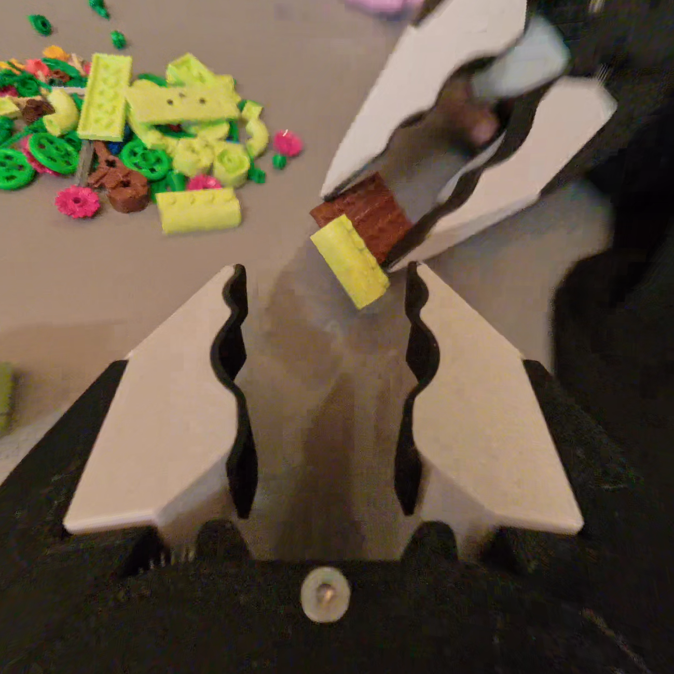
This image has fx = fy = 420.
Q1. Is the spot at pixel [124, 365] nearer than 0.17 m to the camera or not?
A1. yes

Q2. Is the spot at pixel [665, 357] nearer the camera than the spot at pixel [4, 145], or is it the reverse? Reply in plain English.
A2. The spot at pixel [665, 357] and the spot at pixel [4, 145] differ in depth, and the closer of them is the spot at pixel [4, 145].

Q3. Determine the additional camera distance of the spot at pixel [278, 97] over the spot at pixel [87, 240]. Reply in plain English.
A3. The depth of the spot at pixel [278, 97] minus the depth of the spot at pixel [87, 240] comes out to 0.065 m.

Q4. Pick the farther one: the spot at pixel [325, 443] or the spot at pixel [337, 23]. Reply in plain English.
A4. Given the spot at pixel [325, 443] and the spot at pixel [337, 23], the farther one from the lens is the spot at pixel [337, 23].

